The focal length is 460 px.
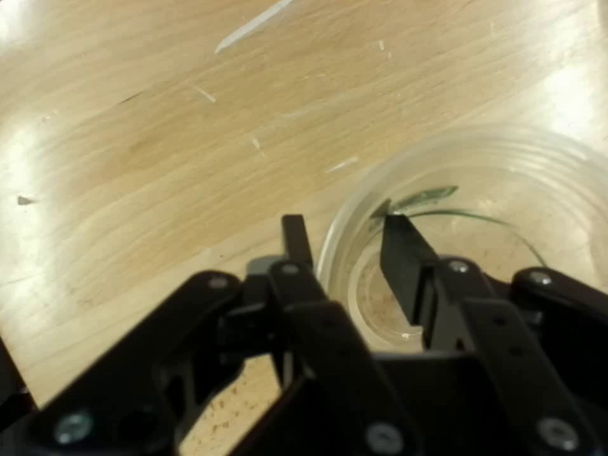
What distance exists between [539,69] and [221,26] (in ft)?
0.500

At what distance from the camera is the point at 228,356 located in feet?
0.388

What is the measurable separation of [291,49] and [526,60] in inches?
4.37

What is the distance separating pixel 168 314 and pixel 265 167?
127mm

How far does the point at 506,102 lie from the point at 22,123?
9.14 inches

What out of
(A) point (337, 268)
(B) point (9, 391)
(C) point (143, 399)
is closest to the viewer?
(C) point (143, 399)

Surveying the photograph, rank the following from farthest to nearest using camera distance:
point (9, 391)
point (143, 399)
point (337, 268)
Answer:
1. point (9, 391)
2. point (337, 268)
3. point (143, 399)

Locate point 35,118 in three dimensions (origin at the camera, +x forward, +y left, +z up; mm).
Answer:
(220, 131, 54)

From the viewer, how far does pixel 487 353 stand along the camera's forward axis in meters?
0.087

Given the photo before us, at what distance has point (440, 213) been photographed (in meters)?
0.215

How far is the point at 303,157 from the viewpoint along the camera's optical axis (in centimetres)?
22.1

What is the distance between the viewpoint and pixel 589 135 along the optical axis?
225 millimetres

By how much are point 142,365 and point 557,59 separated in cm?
23.0

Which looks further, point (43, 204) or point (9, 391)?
point (9, 391)

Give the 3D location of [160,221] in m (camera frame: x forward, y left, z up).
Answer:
(0.217, 0.068, 0.003)

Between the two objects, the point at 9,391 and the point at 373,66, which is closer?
the point at 373,66

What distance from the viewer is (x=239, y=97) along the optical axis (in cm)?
22.3

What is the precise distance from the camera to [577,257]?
0.216m

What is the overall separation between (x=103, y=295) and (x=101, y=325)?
0.014 meters

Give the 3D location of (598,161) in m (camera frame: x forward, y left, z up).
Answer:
(0.208, -0.126, 0.028)

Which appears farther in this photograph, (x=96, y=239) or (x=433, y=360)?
(x=96, y=239)

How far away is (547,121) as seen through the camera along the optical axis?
0.225m

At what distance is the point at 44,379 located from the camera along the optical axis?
211 mm
